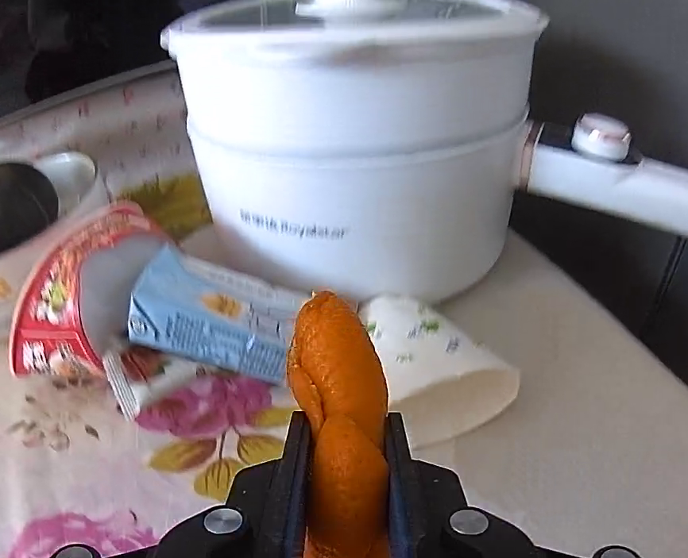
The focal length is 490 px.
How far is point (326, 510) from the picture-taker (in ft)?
0.310

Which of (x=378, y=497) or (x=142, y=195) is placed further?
(x=142, y=195)

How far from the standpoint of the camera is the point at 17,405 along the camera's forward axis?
0.889ft

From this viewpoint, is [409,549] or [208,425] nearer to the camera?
[409,549]

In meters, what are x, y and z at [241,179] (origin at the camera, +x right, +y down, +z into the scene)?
(-0.056, -0.055, 0.261)

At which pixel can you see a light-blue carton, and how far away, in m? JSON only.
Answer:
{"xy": [215, 323], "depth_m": 0.238}

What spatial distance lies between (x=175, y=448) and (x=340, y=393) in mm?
177

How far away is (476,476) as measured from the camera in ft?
0.727

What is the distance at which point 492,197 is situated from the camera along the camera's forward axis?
27.6 cm

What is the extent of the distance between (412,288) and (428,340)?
1.96 inches

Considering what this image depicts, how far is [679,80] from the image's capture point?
0.982ft

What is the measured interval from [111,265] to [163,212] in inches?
8.21

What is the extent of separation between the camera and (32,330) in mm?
257

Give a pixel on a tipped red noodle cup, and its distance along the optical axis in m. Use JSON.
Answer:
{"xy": [64, 291], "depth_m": 0.241}

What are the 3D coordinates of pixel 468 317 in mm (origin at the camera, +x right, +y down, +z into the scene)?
(80, 24, 307)

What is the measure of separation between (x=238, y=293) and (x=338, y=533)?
0.599ft

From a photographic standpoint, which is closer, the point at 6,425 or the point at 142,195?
the point at 6,425

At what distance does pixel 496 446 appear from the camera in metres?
0.234

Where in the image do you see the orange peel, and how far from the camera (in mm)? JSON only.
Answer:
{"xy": [342, 426], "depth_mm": 103}

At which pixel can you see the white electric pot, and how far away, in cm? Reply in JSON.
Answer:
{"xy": [358, 172], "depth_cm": 23.5}

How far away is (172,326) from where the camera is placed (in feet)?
0.782
